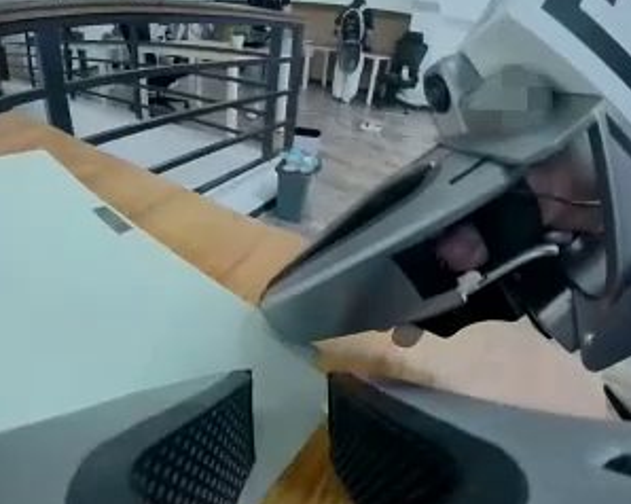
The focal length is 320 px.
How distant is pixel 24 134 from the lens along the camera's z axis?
407mm

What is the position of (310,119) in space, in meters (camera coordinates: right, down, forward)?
(-0.050, -1.513, 3.447)

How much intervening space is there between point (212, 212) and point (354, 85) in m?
4.53

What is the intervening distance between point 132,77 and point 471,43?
111.6cm

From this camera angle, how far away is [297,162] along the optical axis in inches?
64.32

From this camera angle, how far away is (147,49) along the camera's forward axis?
2.19 meters

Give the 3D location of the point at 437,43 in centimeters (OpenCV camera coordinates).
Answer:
(182.8, -299.4, 394.3)

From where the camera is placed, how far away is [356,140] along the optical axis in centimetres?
302.9

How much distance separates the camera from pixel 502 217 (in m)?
0.11

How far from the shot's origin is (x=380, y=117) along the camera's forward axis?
12.656 ft

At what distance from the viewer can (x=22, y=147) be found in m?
0.37

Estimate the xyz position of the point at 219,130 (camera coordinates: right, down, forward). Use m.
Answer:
(-0.744, -0.940, 2.284)

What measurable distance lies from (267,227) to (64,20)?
34.08 inches

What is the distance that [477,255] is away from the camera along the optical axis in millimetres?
113

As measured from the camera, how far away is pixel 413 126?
3713mm
